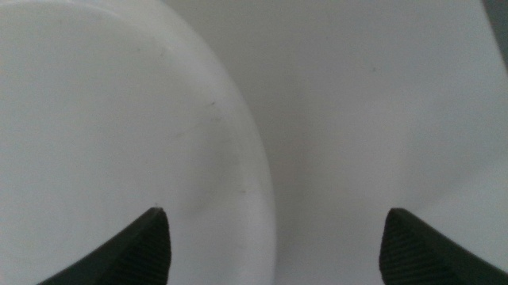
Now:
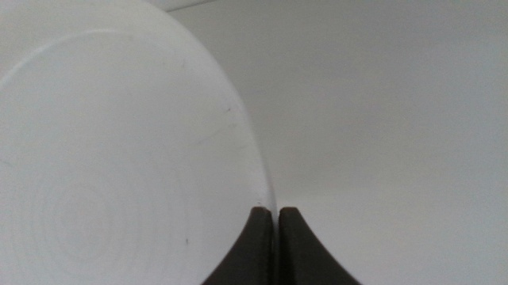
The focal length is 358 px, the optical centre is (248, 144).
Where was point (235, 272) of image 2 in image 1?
on the gripper
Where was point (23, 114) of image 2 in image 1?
out of view
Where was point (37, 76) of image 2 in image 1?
out of view
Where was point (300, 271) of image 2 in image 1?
on the gripper
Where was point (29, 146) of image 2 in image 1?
out of view
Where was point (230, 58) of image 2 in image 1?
out of view
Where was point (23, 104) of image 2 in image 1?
out of view
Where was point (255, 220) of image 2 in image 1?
on the gripper
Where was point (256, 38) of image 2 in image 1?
out of view
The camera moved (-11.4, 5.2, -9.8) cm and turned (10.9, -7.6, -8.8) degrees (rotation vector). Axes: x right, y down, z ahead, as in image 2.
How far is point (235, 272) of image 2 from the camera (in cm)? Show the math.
Match in image 1: it moves with the camera, so can't triangulate
Depth ≈ 7.8 cm
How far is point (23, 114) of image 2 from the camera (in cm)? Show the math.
Match in image 1: out of view, so can't triangulate
Depth ≈ 16.2 cm
